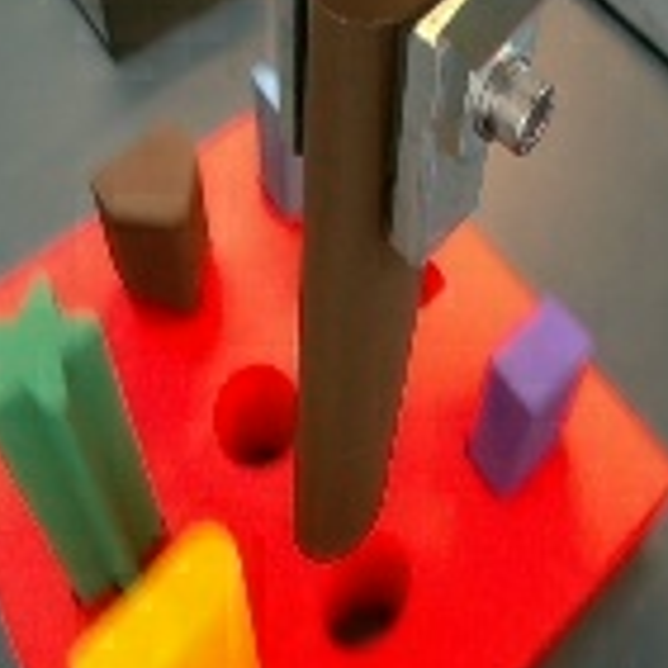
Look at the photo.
**what's the real distance the point at [424, 622] to the point at [272, 641]
Reply in plain English.**
That's roughly 0.054 metres.

**Ranking the point at [272, 641] and the point at [532, 201] by distance from the camera, which comes out farther? Reply in plain English.**
That would be the point at [532, 201].

**I need to know if the point at [343, 92] is closer than 0.063 metres to the camera.**
No

**the point at [461, 281] vs the point at [424, 622], which is further away
Reply in plain English.**
The point at [461, 281] is further.

**Is the point at [632, 168] more in the foreground than the point at [258, 428]?**
No

